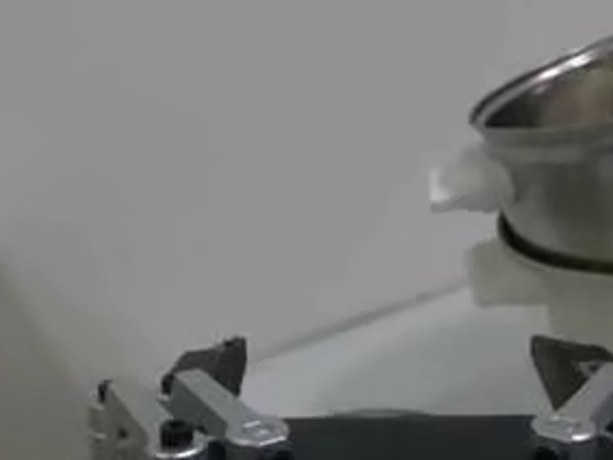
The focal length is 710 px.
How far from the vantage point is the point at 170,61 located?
70.3 centimetres

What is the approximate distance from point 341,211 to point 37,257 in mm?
321

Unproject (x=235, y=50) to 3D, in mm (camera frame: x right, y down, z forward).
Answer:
(-70, -176, 697)

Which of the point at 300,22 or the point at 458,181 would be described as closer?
the point at 458,181

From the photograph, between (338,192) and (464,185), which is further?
(338,192)

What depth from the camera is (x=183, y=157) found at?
731mm

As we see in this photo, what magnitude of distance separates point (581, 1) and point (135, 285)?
540 millimetres

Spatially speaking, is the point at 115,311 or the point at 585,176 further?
the point at 115,311

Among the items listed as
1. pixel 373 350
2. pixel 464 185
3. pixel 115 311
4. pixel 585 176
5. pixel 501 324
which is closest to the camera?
pixel 585 176

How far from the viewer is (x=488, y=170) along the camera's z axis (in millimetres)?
380

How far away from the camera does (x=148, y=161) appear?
733mm

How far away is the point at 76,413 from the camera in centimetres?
81.7

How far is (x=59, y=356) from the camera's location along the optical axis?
2.620 feet

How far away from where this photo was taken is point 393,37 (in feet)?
2.253

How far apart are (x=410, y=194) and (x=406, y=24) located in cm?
17.1

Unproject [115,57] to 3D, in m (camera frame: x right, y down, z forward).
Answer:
(-0.187, -0.170, 0.704)

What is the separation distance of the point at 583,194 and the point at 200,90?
1.553 ft

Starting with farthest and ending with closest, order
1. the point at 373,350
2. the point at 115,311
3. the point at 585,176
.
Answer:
1. the point at 115,311
2. the point at 373,350
3. the point at 585,176

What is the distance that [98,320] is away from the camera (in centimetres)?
78.5

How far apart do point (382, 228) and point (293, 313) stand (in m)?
0.133

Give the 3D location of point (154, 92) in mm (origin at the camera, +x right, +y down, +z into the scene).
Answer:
(-150, -138, 712)

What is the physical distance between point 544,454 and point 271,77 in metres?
0.591

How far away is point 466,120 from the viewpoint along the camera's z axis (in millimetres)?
708
